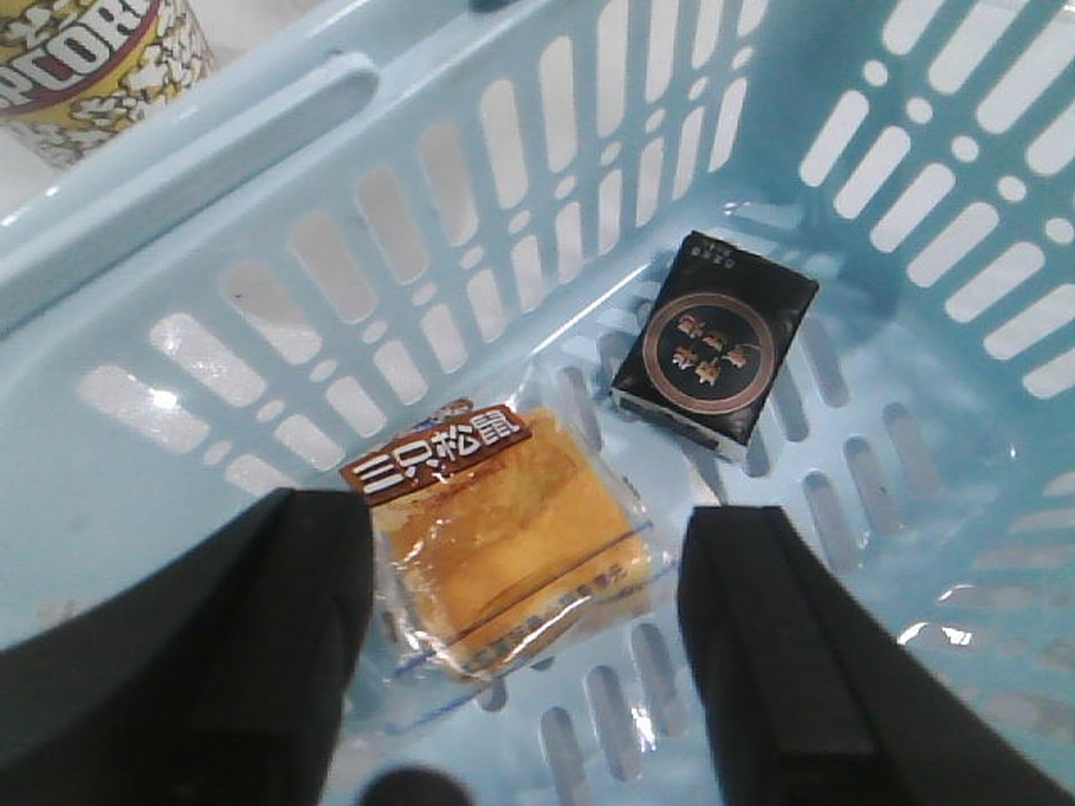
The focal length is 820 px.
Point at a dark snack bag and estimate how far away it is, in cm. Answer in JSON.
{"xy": [702, 361], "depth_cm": 30.6}
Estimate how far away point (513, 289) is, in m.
0.297
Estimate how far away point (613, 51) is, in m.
0.226
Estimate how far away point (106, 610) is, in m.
0.080
